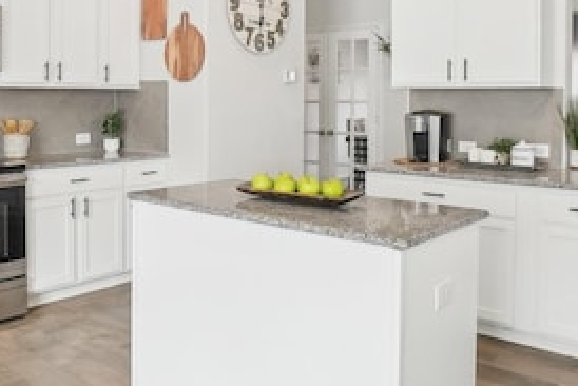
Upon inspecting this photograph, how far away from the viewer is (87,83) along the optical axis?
4390mm

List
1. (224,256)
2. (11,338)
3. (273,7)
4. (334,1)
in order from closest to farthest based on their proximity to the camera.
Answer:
(224,256) < (11,338) < (273,7) < (334,1)

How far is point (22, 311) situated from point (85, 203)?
2.56 ft

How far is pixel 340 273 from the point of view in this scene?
6.90 ft

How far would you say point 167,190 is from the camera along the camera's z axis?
2.76 m

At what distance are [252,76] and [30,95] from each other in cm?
164

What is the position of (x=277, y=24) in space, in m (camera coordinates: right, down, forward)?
(-0.10, -1.34, 4.84)

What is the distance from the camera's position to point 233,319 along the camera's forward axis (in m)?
2.42

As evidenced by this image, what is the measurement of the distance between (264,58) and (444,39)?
1445mm

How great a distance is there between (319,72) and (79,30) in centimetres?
317

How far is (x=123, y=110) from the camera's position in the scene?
4.89 metres

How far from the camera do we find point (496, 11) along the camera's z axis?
3.70 m

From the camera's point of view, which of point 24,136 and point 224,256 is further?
point 24,136

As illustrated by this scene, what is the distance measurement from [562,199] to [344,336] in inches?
71.7

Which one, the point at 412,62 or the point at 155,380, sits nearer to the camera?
the point at 155,380

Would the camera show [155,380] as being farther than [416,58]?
No

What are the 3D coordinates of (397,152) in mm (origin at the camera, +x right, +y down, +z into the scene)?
(1088, -434, 6488)

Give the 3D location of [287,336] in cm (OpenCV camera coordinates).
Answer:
(-1, 49, 227)

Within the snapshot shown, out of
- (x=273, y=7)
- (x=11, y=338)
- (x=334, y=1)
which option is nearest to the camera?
(x=11, y=338)

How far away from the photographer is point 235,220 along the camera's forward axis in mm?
2358

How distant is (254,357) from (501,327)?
1923 millimetres

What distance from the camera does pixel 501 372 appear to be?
11.0ft

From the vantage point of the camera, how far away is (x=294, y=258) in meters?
2.21
